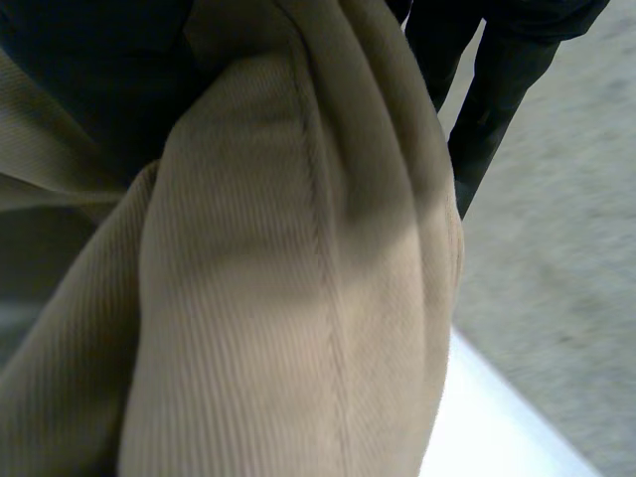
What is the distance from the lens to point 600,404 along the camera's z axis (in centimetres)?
55.1

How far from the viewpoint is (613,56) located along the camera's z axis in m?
0.53

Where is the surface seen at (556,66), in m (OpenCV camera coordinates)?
(0.345, -0.242, 0.555)

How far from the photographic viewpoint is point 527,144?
1.874ft

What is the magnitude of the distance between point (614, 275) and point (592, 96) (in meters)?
0.25

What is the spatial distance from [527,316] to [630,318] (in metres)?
0.13

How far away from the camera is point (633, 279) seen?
0.53 metres

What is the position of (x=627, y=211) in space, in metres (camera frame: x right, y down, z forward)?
(0.430, -0.033, 0.533)

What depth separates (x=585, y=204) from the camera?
1.801ft

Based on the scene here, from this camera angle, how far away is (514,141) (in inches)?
22.70

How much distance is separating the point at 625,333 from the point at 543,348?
0.346ft

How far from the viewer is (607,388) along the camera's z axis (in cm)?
54.8

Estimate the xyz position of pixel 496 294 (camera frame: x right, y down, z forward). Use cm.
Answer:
(27.6, 9.0, 59.1)

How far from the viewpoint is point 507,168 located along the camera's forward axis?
0.58 metres

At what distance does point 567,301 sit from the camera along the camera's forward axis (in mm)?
560

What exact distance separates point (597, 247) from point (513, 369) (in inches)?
8.39

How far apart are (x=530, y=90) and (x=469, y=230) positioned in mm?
220

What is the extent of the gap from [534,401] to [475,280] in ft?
0.65
